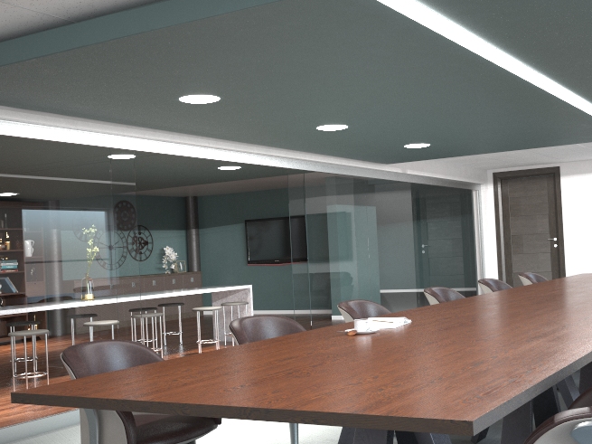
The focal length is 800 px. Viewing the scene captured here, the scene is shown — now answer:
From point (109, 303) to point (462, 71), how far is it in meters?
2.95

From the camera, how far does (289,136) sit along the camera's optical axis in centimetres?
676

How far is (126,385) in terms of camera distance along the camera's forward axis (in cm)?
230

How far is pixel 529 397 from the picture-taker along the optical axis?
6.10 ft

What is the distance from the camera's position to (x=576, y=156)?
10818 mm

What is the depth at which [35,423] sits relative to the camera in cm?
516

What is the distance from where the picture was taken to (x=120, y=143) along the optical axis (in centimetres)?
593

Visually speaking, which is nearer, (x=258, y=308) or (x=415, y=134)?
(x=415, y=134)

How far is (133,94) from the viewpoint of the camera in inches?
189

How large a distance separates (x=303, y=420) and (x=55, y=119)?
13.4 ft

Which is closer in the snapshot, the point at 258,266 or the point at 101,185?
the point at 101,185

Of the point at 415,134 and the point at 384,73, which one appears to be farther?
the point at 415,134

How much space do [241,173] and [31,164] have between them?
437cm

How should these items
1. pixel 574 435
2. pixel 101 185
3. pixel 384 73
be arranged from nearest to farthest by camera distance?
1. pixel 574 435
2. pixel 384 73
3. pixel 101 185

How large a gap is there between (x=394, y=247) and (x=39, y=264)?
511 centimetres

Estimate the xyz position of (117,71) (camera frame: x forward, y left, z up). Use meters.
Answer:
(4.22, 0.91, 0.77)

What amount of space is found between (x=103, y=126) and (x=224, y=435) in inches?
91.5

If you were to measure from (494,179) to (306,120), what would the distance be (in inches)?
269

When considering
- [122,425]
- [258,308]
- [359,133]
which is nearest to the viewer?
[122,425]

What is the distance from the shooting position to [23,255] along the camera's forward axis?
520cm

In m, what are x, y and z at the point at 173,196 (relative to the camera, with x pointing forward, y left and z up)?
(15.08, 2.24, 0.46)

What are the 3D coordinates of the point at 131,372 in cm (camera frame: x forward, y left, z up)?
(258, 52, -48)

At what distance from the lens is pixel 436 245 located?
418 inches
